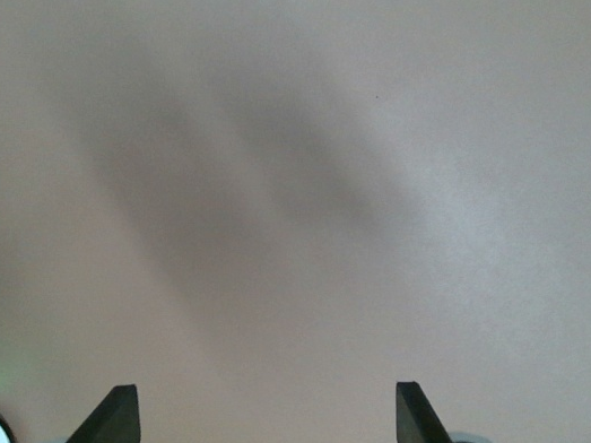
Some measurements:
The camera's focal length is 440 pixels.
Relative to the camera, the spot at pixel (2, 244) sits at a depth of 569 millimetres.
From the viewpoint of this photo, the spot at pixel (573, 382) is 431 millimetres away.
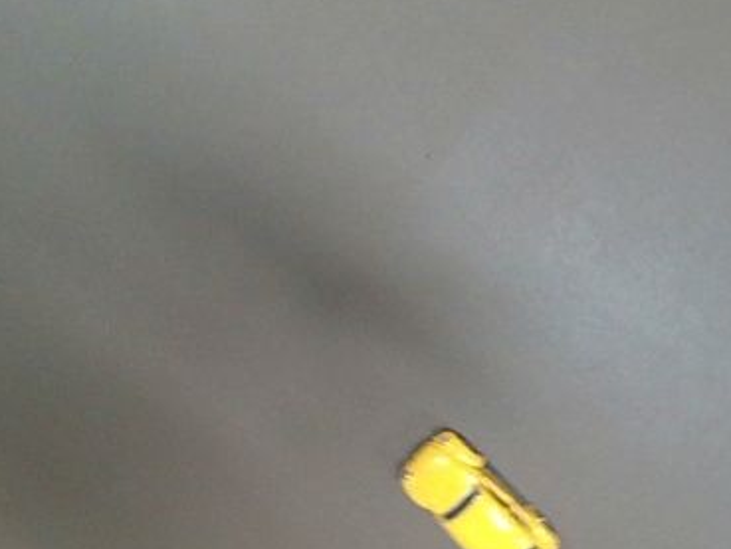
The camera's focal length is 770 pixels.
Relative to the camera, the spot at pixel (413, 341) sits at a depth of 472 millimetres.
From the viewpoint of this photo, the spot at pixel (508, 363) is 463 millimetres away.
